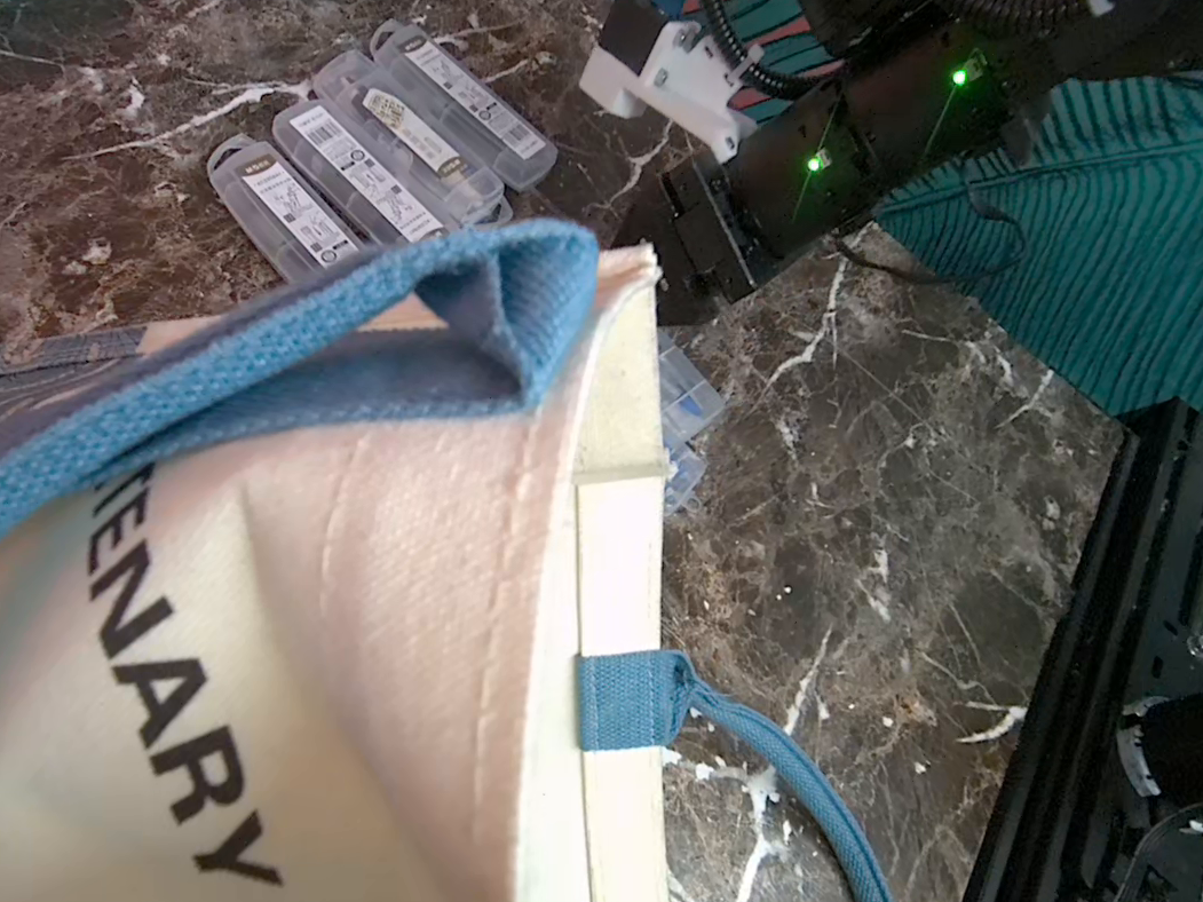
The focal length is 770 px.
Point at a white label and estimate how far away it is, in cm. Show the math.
Pixel: (429, 58)
Opposite edges: (419, 47), (537, 152)
Apparent size = √((537 − 419)² + (152 − 47)²) = 158 px
Physical size ≈ 10.3 cm
Depth = focal length × physical size ÷ apparent size = 770 × 10.3 ÷ 158 = 50.2 cm
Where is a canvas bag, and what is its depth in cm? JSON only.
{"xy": [384, 497], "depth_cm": 10.2}
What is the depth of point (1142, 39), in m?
0.246
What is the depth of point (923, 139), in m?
0.305
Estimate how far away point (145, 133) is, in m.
0.446
